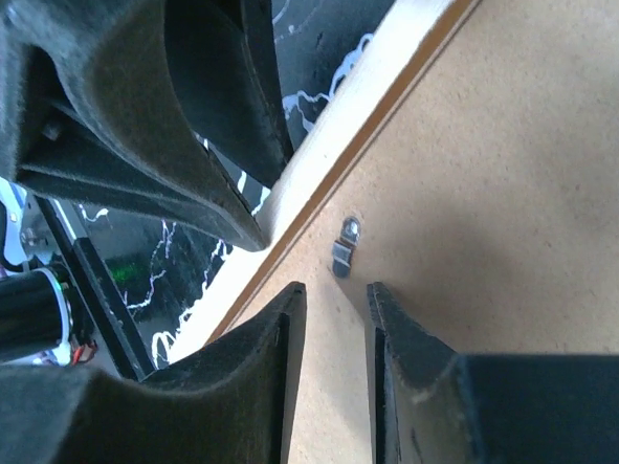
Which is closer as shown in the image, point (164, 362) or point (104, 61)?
point (104, 61)

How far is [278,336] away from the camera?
0.331 ft

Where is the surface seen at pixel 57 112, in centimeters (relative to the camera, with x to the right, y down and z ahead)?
(-6.3, -3.0, 12.1)

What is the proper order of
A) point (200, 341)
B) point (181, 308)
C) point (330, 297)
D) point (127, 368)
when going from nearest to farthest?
point (330, 297) → point (200, 341) → point (181, 308) → point (127, 368)

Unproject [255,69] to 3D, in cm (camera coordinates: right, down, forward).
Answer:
(-1.5, -4.5, 12.8)

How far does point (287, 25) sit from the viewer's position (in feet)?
0.58

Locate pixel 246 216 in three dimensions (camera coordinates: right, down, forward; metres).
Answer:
(-0.020, -0.005, 0.152)

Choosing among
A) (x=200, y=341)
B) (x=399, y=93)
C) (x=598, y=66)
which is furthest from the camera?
(x=200, y=341)

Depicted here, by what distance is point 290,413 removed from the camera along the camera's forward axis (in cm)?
11.7

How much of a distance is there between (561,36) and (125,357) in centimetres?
32.9

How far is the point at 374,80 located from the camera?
13.1 centimetres

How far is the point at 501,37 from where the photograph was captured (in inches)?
4.40

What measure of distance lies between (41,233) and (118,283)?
12.1 centimetres

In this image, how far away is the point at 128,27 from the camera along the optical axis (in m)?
0.07

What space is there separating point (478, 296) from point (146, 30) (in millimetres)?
105

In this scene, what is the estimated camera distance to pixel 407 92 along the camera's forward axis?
0.436 feet

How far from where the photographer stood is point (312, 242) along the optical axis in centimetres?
17.0

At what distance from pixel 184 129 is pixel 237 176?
9.5 cm

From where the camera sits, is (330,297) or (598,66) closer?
(598,66)

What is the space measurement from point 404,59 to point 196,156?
2.44 inches

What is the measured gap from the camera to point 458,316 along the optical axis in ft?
0.44

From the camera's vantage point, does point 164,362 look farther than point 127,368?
No

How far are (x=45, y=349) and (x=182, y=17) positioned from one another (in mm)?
321
